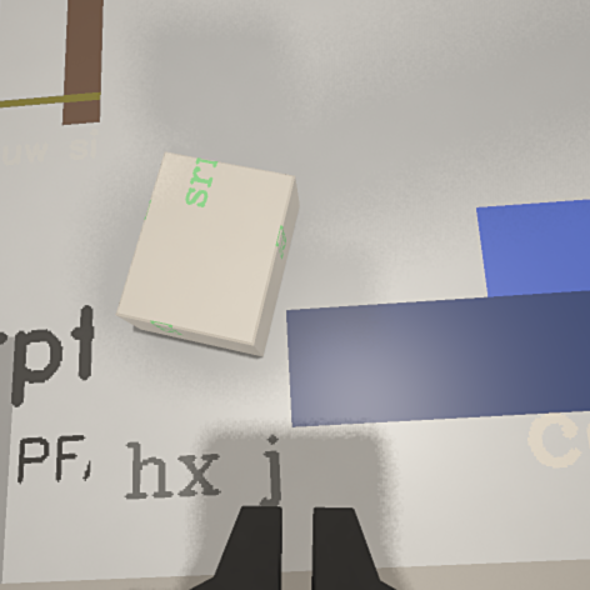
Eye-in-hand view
Operator: Which way is point (400, 546) from the fingertips, left or right, and how far?
Robot: The left/right gap between the gripper fingers and point (400, 546) measures 0.034 meters right.
Operator: How far does the box at (211, 253) sit to either side of the jaws?
Robot: Compared with the fingertips, the box at (211, 253) sits off to the side by 0.030 meters left.
Operator: Which direction and how far sideways to align the fingertips with point (253, 66)?
Robot: Measured left/right from the fingertips, point (253, 66) sits 0.020 meters left.
Operator: In its own camera frame, must the tool tip rise or drop to point straight at the box at (211, 253)?
Robot: In image space, the end effector points at the box at (211, 253) after moving up.
